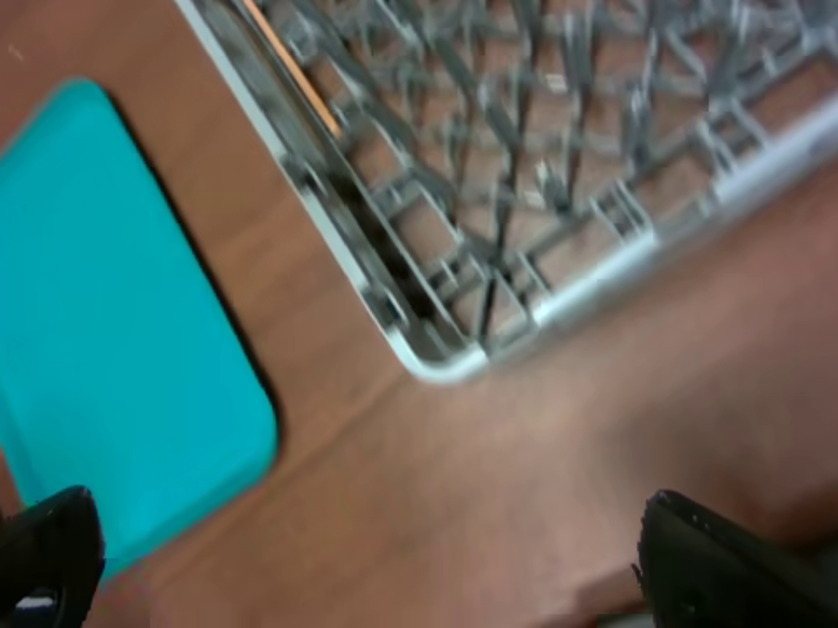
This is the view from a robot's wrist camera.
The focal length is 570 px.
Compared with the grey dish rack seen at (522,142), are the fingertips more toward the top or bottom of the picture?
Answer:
bottom
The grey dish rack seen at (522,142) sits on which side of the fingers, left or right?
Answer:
right
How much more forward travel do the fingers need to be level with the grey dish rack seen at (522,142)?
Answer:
30.9 centimeters
